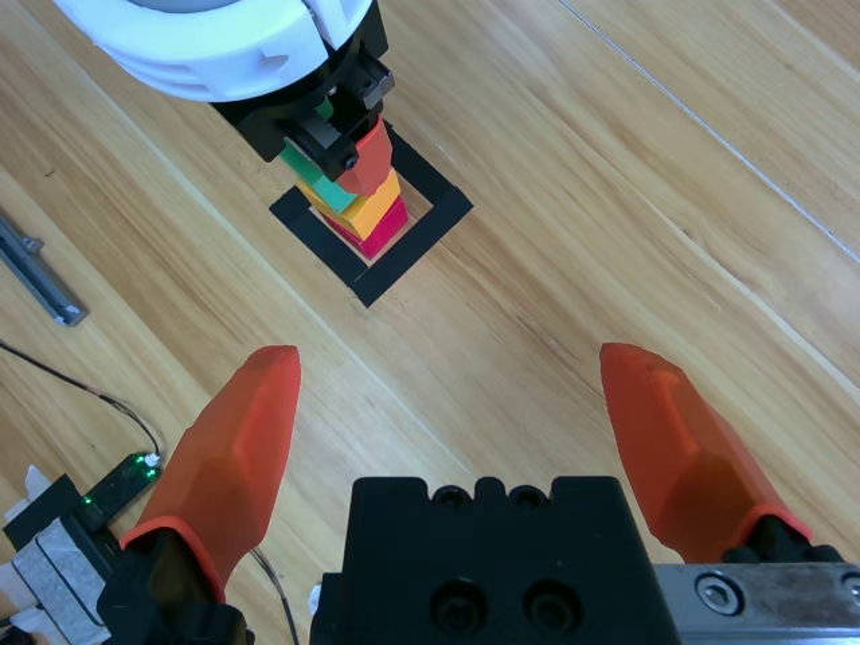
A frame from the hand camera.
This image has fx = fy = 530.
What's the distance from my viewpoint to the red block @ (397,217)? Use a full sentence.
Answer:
The distance from the camera to the red block @ (397,217) comes out to 33.8 cm.
